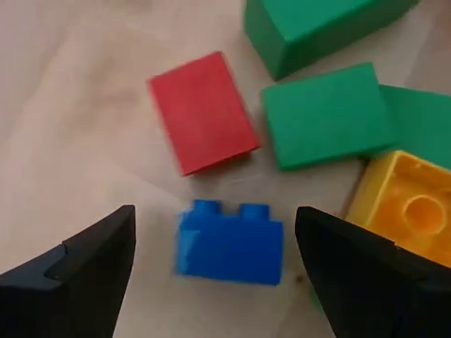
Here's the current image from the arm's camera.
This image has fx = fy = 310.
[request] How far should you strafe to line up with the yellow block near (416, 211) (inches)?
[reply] Right by 2.5 in.
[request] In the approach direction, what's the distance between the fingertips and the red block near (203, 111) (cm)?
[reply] About 1.2 cm.
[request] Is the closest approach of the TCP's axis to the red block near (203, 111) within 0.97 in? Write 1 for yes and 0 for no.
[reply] 0
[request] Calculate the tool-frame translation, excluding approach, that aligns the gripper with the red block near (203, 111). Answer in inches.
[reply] Left by 0.2 in; up by 1.5 in.
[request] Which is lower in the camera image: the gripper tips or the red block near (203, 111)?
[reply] The gripper tips.
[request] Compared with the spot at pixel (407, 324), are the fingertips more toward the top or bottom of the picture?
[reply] Top.
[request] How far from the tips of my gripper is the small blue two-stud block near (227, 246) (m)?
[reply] About 0.018 m.
